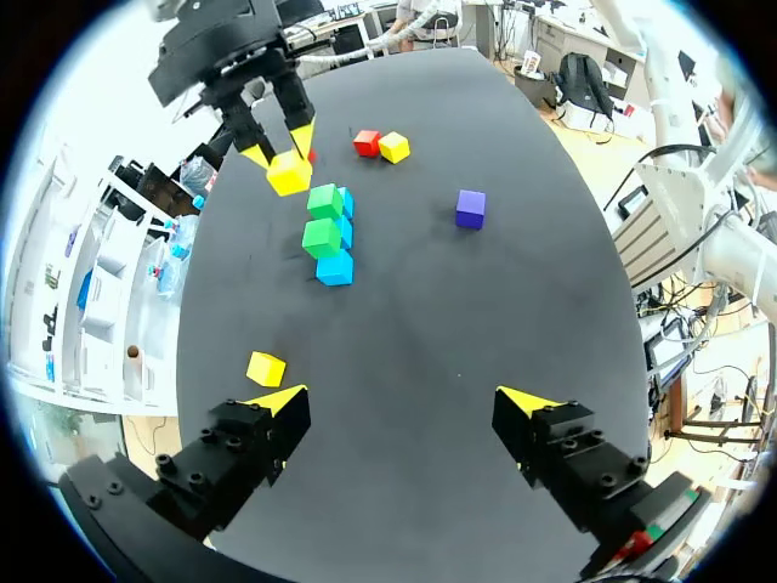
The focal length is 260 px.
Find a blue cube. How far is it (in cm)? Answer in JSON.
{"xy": [333, 270], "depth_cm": 25.7}
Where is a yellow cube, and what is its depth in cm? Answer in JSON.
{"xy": [395, 146], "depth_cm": 29.7}
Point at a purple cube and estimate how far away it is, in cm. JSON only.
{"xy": [470, 209], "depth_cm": 25.0}
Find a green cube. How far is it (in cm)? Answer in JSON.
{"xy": [322, 233], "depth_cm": 23.7}
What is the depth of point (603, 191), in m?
1.034
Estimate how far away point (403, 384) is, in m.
0.241
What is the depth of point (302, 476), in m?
0.225
